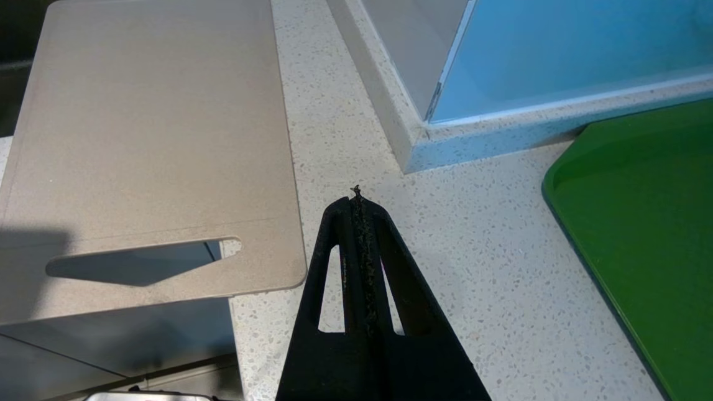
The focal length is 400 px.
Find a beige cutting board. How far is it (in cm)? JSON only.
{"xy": [150, 165], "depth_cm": 36.5}
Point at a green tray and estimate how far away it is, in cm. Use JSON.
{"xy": [628, 181], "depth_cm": 36.8}
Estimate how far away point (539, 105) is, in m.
0.352
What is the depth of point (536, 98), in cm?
34.4
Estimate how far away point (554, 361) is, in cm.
29.2
